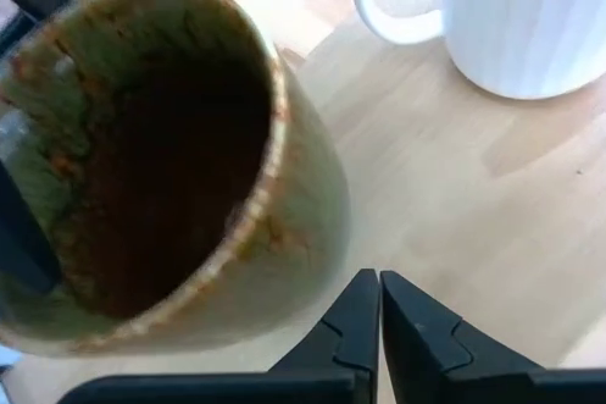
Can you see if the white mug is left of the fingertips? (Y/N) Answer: N
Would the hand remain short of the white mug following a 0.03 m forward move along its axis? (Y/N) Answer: Y
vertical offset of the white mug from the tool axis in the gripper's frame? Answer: 0.06 m up
